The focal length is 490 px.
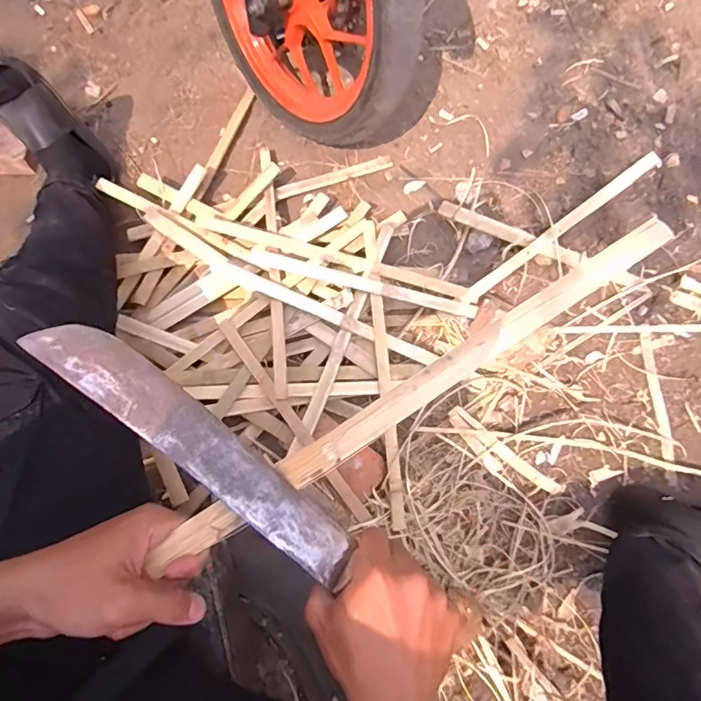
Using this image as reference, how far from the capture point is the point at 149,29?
1.09m

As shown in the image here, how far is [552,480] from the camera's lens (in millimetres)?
818

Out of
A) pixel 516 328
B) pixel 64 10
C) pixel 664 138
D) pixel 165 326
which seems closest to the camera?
pixel 516 328

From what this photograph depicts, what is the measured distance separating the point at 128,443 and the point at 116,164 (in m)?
0.69

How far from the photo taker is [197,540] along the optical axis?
0.35 meters

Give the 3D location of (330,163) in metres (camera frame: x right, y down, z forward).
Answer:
(-0.040, -0.375, 0.991)

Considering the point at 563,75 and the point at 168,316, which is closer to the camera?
the point at 168,316

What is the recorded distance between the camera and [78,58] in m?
1.06

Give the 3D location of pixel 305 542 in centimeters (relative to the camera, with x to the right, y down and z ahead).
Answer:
(-3.2, 13.7, 35.2)

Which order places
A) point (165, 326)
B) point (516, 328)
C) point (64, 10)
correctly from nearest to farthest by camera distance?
point (516, 328) < point (165, 326) < point (64, 10)

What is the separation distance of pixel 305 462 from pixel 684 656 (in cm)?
48.0

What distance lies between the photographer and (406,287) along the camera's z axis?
0.87 metres

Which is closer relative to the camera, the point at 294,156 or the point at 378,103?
the point at 378,103

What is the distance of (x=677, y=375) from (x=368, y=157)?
69.7 centimetres

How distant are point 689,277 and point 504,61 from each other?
581mm

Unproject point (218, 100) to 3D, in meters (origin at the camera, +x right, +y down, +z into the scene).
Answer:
(-0.277, -0.523, 1.033)

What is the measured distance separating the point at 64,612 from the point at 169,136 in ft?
3.16

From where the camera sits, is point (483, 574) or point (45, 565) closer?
point (45, 565)

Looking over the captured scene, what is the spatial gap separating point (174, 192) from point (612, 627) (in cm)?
96.1

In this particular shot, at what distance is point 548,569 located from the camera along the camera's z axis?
0.78 meters

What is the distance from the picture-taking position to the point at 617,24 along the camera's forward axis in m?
1.06

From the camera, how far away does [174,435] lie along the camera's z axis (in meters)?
0.33

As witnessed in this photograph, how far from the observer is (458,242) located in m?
0.92
